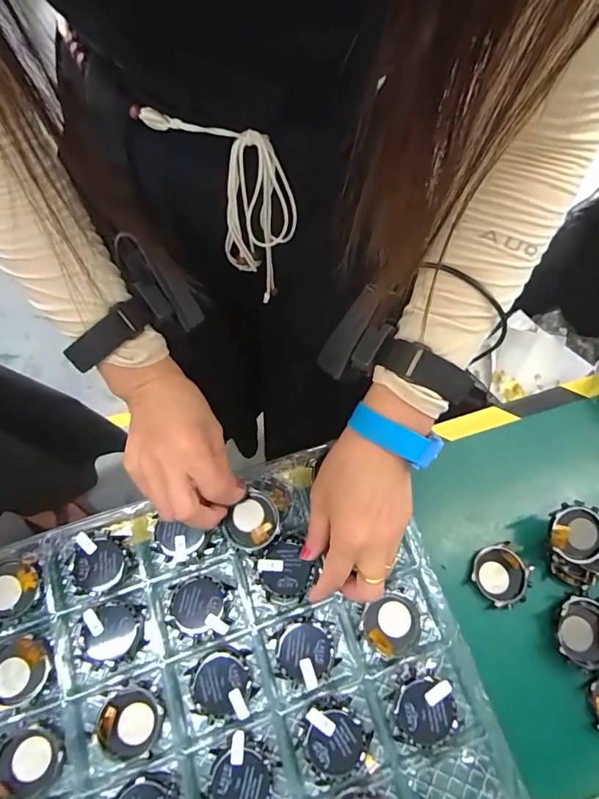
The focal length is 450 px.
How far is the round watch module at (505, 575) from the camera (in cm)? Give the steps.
Edge pixels: (475, 553), (525, 597)
Real span ~ 5.7 cm
Span in pixels = sqrt((525 - 475)**2 + (597 - 553)**2) = 67 px
Distance from the camera = focal length * real span / span in pixels = 450 * 5.7 / 67 = 38.3 cm
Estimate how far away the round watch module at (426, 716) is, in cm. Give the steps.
Edge pixels: (426, 676), (426, 747)
Real span ~ 5.1 cm
Span in pixels = 747 - 676 = 71 px
Distance from the camera = focal length * real span / span in pixels = 450 * 5.1 / 71 = 32.3 cm
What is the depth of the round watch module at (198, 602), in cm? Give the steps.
Edge pixels: (197, 576), (197, 636)
Real span ~ 4.8 cm
Span in pixels = 636 - 576 = 60 px
Distance from the camera = focal length * real span / span in pixels = 450 * 4.8 / 60 = 36.0 cm
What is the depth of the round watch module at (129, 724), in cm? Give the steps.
Edge pixels: (128, 688), (128, 760)
Real span ~ 5.2 cm
Span in pixels = 760 - 688 = 72 px
Distance from the camera = focal length * real span / span in pixels = 450 * 5.2 / 72 = 32.5 cm
